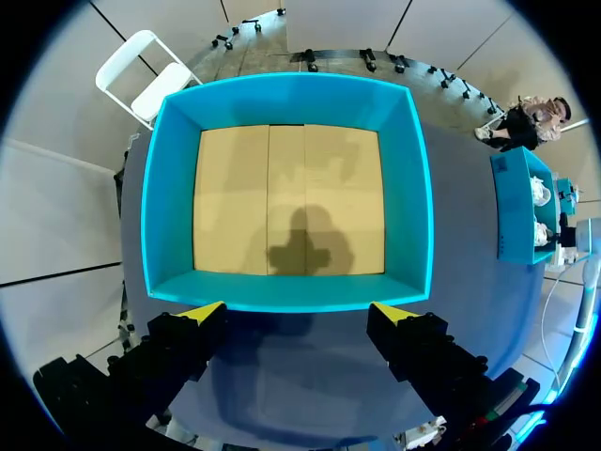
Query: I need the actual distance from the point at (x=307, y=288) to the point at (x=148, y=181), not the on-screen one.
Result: 11 in
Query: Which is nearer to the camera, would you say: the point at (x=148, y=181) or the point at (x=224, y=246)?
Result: the point at (x=148, y=181)
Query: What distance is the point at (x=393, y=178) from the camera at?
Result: 12 in
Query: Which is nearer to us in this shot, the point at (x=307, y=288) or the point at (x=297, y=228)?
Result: the point at (x=307, y=288)
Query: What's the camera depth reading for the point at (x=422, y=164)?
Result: 8 in
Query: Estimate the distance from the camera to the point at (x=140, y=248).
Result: 13 in
